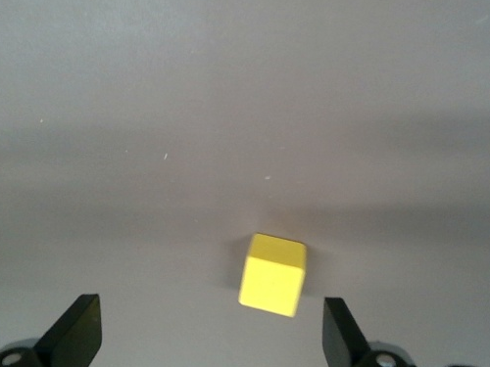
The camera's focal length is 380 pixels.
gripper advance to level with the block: 0.150 m
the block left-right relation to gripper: right
